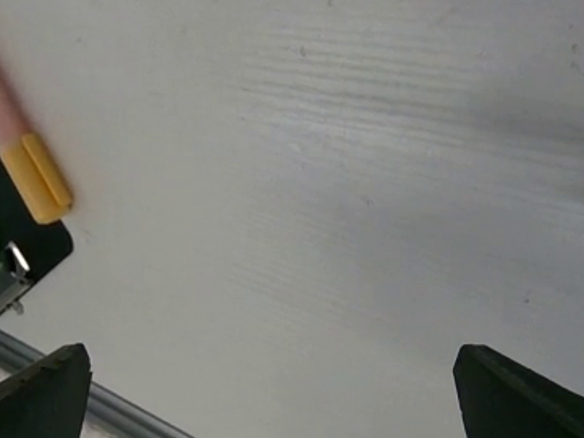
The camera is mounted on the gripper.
* **3D dist the spot at pixel (516, 401) to the spot at pixel (274, 84) (meters):** 0.157
* **the spot at pixel (448, 41) distance from lens (meters):** 0.195
* **the spot at pixel (421, 193) observed depth (meters):** 0.219
* **the spot at pixel (83, 202) z distance from camera (meters):** 0.332
* **depth to the spot at pixel (516, 401) (meters):** 0.110
* **real distance the spot at pixel (421, 193) to the spot at pixel (169, 403) (meters):** 0.217
* **distance from camera to the spot at pixel (274, 84) (meters):** 0.236
* **Euclidean the spot at pixel (448, 41)–the spot at pixel (83, 202) (meters):** 0.213
